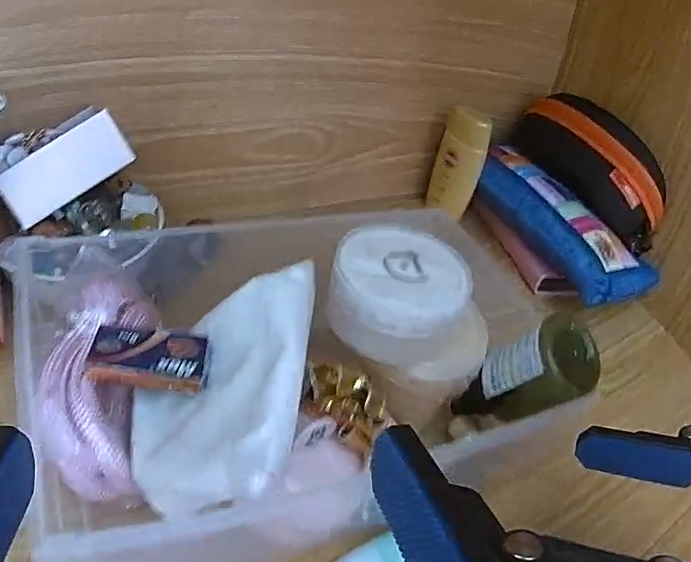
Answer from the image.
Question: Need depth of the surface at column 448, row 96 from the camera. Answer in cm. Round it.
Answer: Estimated at 47 cm.

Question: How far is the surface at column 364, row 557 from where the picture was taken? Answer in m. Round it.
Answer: 0.23 m or so.

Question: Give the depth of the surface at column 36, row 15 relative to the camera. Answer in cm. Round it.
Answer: It's about 26 cm away.

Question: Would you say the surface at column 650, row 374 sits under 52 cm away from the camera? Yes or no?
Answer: Yes.

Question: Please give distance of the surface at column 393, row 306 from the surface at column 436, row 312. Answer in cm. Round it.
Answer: They're about 2 cm apart.

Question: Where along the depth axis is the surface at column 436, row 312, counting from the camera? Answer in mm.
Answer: It's 234 mm away.

